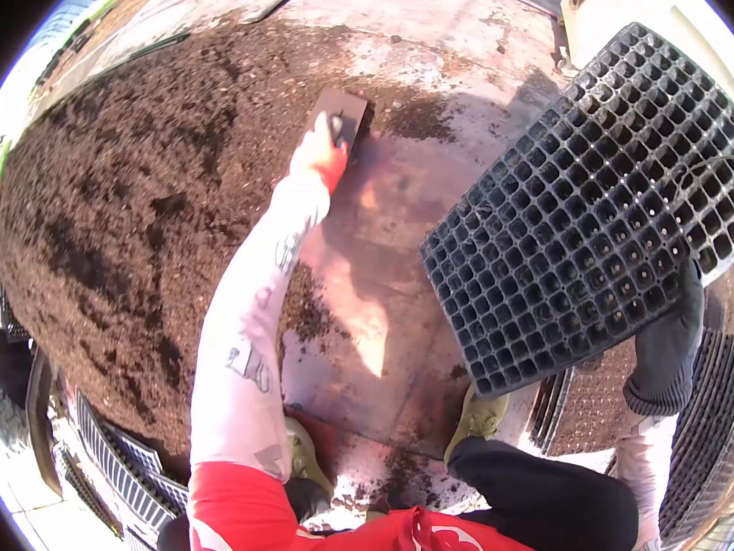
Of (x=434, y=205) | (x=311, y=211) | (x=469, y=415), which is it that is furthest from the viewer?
(x=434, y=205)

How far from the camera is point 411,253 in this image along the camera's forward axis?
1.726 ft

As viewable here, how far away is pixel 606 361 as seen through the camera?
1.244 ft

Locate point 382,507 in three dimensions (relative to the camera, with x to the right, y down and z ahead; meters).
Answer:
(0.029, 0.552, 0.503)

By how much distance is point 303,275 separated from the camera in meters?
0.536

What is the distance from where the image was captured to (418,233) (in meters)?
0.527

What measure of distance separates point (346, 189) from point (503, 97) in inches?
17.55

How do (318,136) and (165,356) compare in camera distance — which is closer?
(318,136)

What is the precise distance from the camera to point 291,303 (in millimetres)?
527

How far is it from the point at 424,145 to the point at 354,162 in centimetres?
14.9

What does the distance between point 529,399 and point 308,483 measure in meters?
0.503

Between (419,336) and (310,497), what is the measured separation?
0.394 m

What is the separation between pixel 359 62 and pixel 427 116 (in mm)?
237

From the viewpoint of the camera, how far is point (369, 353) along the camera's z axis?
529mm

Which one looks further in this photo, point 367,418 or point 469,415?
point 367,418

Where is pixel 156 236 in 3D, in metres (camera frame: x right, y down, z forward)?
(-0.424, -0.085, 0.445)

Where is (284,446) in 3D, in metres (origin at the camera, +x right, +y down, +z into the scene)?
(-0.071, 0.141, 0.196)

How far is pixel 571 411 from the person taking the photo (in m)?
0.382

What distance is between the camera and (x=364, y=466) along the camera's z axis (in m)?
0.519

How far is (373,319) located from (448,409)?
0.804 feet

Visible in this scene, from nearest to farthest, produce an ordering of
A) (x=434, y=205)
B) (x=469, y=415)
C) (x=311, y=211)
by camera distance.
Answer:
(x=311, y=211)
(x=469, y=415)
(x=434, y=205)

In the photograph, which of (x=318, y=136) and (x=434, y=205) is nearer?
(x=318, y=136)

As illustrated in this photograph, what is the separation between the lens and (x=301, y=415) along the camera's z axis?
53.5 cm
